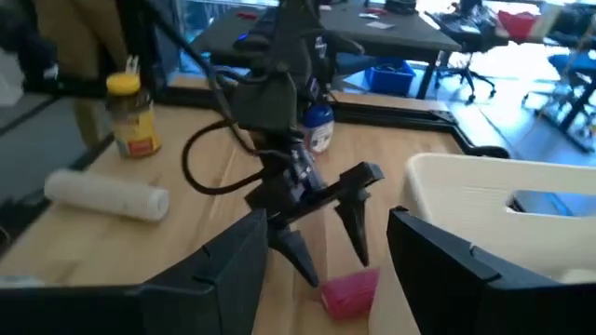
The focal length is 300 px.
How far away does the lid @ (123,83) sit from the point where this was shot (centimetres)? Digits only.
48.1
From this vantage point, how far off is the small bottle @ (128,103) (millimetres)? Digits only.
488
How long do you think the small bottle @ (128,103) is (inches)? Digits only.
5.6
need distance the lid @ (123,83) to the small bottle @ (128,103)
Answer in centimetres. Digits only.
3.3
